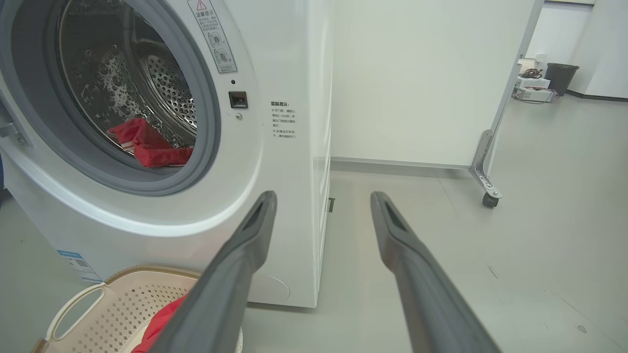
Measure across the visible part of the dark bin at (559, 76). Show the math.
Physical size ≈ 28.0 cm
Opposite edges: (547, 69), (570, 82)
Apparent size = sqrt((570 - 547)^2 + (82 - 69)^2) = 26 px
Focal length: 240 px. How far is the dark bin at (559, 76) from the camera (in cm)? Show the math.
Distance from the camera = focal length * physical size / apparent size = 240 * 28.0 / 26 = 258.5 cm
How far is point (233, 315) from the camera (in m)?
0.064
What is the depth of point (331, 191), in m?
0.956
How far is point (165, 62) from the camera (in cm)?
62.5
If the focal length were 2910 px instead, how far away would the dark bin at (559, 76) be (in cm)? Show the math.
Distance from the camera = focal length * physical size / apparent size = 2910 * 28.0 / 26 = 3133.8 cm
